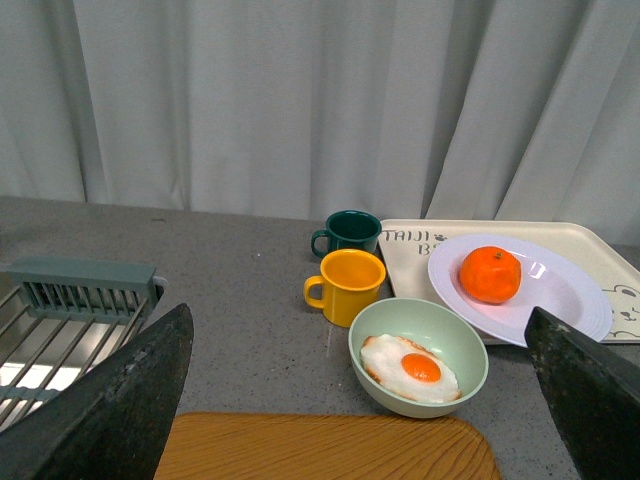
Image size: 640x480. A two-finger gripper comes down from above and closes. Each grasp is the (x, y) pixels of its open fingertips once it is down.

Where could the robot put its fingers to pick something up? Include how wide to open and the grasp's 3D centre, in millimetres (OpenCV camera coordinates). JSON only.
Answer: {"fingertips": [[457, 268], [524, 281]], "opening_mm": 84, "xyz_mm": [223, 38, 518]}

